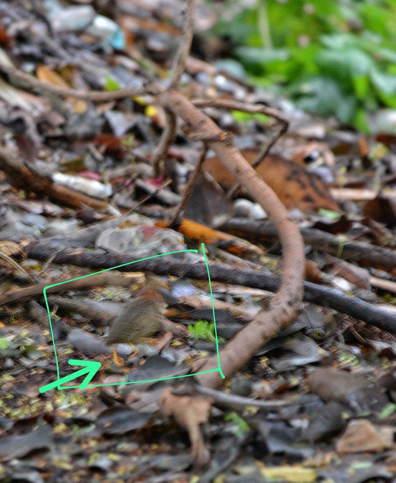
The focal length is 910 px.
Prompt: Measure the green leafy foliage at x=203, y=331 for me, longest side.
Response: 0.05 m

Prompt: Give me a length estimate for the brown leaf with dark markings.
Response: 0.26 m

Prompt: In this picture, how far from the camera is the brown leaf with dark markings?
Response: 1.70 m

